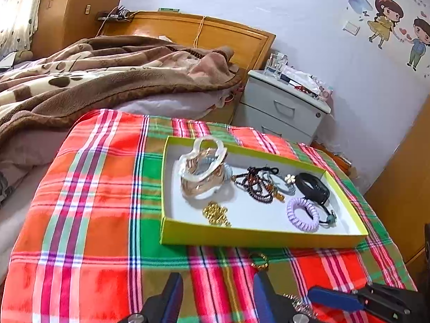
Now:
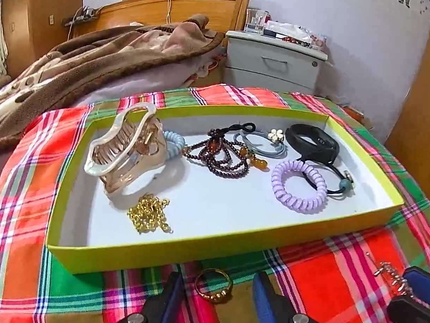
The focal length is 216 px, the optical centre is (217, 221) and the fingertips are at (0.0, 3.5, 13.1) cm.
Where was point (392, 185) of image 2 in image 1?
[362, 224]
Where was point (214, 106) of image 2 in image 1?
[249, 149]
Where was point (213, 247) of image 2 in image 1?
[257, 239]
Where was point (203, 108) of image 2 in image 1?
[242, 149]
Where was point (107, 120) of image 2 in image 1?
[177, 138]
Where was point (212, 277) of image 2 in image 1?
[256, 257]
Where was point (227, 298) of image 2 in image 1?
[266, 269]
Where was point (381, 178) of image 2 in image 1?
[355, 218]
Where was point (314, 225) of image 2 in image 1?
[310, 236]
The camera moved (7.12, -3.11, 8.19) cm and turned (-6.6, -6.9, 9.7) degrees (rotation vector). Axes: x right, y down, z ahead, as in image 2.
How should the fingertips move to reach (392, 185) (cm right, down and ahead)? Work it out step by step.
Same point in image 1: (362, 224)
Lens distortion: too large to triangulate
Depth by eye ≈ 15.6 cm
Right of the camera ≈ 16.9 cm
Down from the camera ≈ -3.5 cm
Offset = (right, down, depth) - fingertips = (16.9, -3.5, 15.6) - (0.0, 3.5, 13.1) = (16.9, -7.0, 2.5) cm
Would closing now pinch that exact spot? no
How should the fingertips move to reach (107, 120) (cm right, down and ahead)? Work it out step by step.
Same point in image 1: (177, 138)
Lens distortion: too large to triangulate
Depth by eye ≈ 18.1 cm
Right of the camera ≈ -11.1 cm
Down from the camera ≈ -10.3 cm
Offset = (right, down, depth) - fingertips = (-11.1, -10.3, 18.1) - (0.0, 3.5, 13.1) = (-11.1, -13.8, 5.0) cm
Would closing now pinch that exact spot? no
